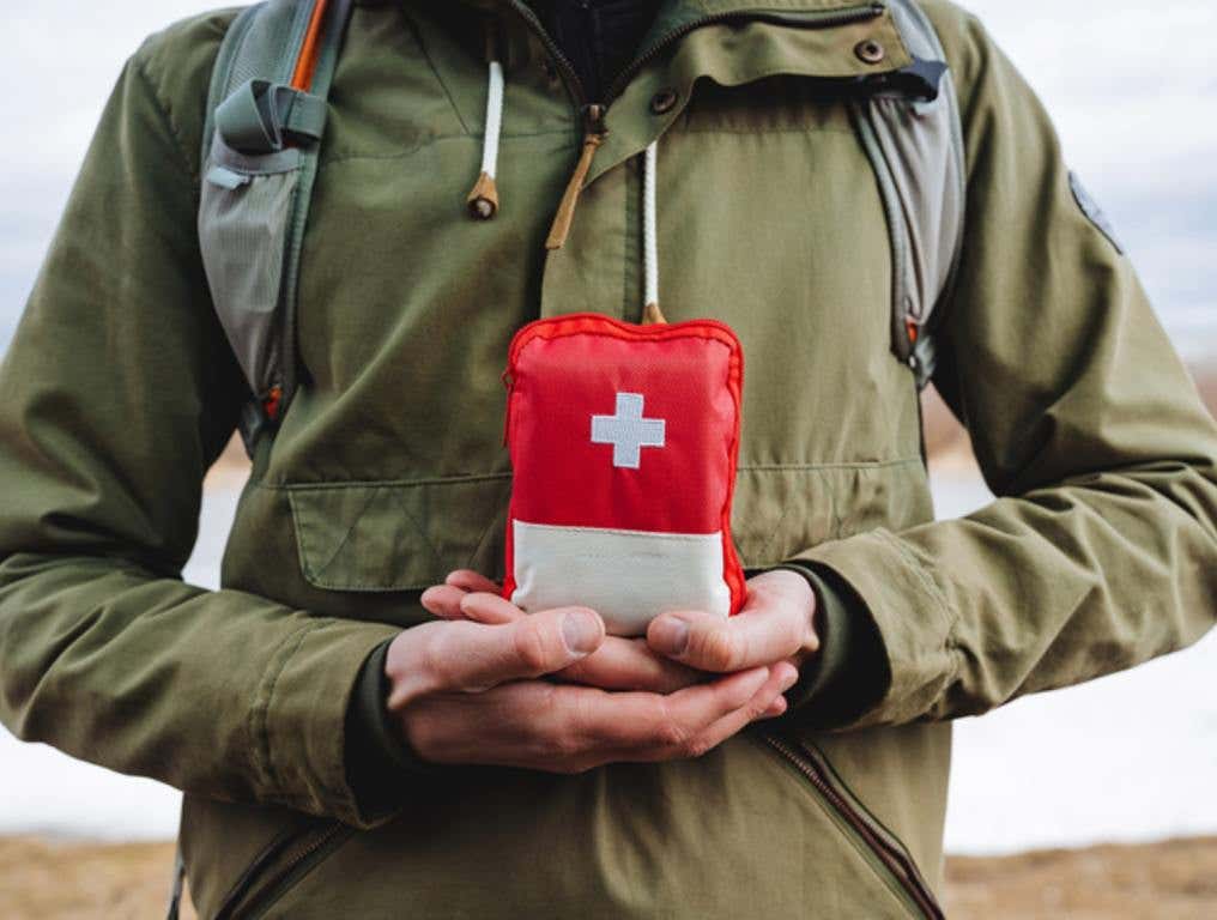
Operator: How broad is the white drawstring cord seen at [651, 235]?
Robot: 0.007 m
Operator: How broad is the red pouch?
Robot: 0.095 m
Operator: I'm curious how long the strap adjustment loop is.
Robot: 0.055 m
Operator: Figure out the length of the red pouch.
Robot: 0.134 m
